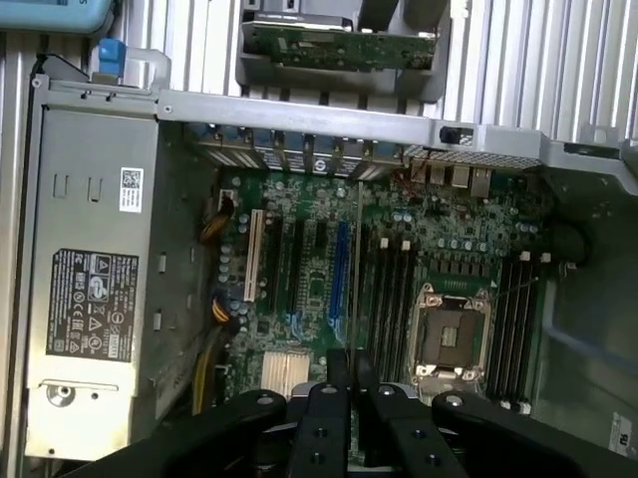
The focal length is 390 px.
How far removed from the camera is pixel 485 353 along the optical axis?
387mm

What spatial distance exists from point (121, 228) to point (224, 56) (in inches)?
9.40

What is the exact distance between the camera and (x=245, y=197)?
14.79 inches

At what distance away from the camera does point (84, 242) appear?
228 mm

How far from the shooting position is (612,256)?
12.20 inches

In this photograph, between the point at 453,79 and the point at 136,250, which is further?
the point at 453,79

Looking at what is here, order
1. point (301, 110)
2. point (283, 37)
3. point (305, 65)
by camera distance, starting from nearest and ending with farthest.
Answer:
point (301, 110), point (283, 37), point (305, 65)

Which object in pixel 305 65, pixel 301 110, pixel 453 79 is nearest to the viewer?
pixel 301 110

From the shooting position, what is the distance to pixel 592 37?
39.4cm

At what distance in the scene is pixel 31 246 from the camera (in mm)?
225

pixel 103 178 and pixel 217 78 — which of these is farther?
pixel 217 78

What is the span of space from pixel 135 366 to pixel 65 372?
41mm

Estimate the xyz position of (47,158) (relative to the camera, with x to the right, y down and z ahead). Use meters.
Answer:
(-0.156, -0.049, 0.224)

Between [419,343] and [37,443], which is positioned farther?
[419,343]

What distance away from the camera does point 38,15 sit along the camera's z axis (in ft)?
1.134

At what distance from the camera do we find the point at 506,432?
8.7 centimetres

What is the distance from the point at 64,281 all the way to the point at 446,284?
1.031 ft

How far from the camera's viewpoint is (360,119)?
0.225m

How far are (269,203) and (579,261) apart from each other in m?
0.285

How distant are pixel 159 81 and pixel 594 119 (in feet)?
1.349

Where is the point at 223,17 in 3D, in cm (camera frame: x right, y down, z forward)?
(-9.4, -22.5, 38.6)

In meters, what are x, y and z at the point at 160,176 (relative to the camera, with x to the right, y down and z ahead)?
(-0.096, -0.041, 0.238)

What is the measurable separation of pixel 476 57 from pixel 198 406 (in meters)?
0.414
